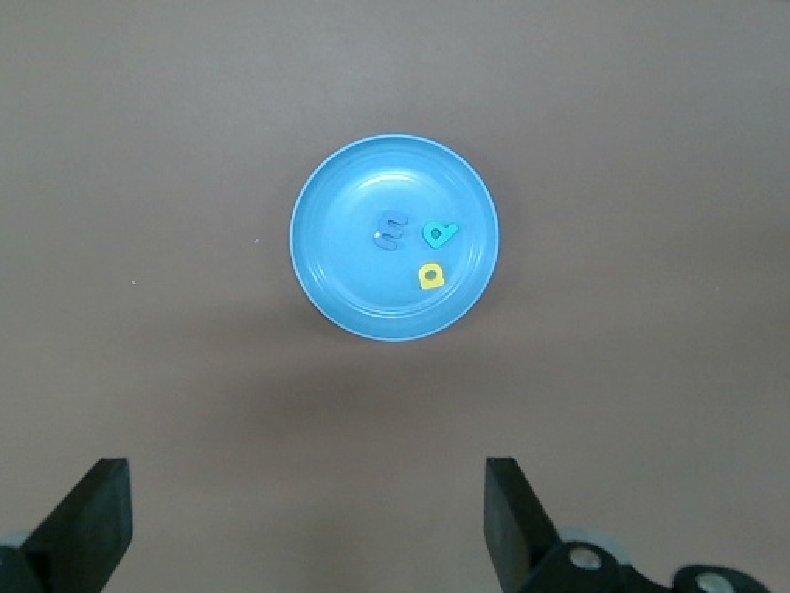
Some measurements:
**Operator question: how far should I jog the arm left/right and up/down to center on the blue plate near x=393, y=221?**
5.4 cm to the right, then 4.8 cm up

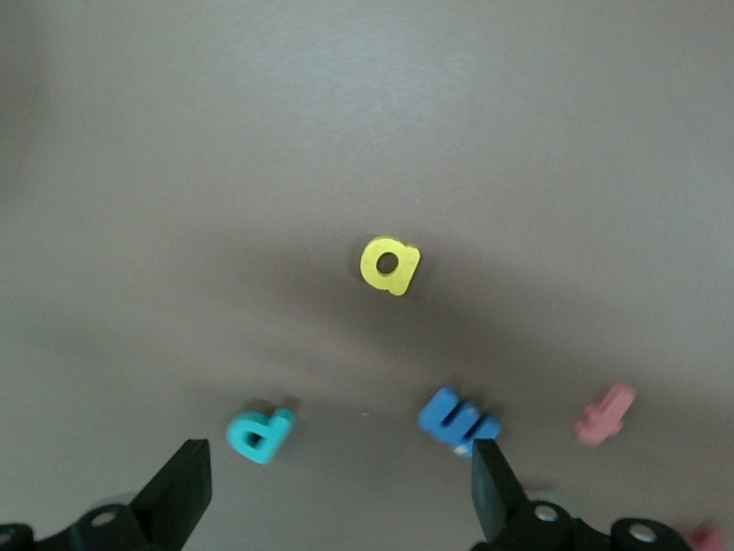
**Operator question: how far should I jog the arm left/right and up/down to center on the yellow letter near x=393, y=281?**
2.1 cm to the right, then 5.8 cm up

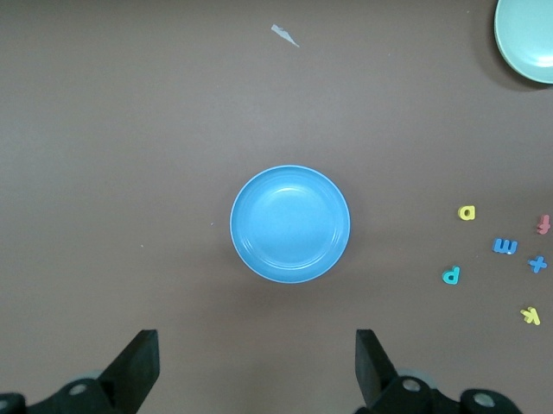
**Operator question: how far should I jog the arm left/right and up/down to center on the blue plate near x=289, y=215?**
2.6 cm to the right, then 1.9 cm up

